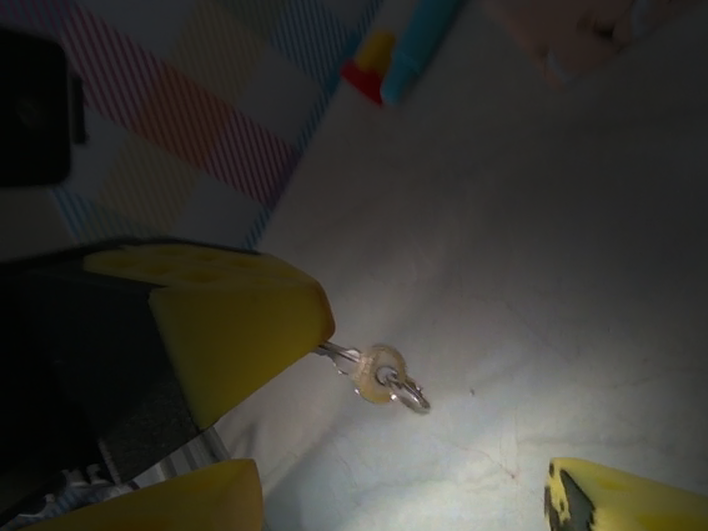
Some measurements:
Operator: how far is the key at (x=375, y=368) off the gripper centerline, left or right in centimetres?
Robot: 0.6 cm left.
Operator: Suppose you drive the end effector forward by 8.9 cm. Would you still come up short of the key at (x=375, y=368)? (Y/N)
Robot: N.
